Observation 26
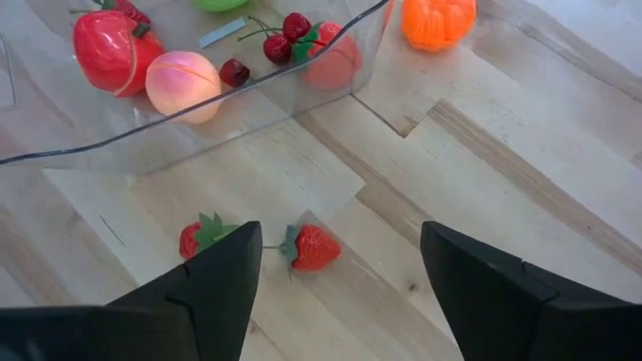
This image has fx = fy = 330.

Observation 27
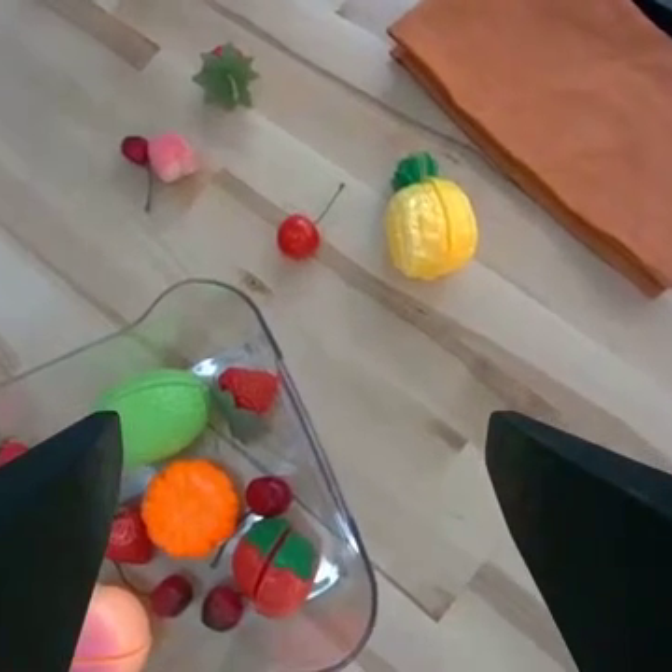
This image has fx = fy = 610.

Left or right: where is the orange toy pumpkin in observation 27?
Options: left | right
left

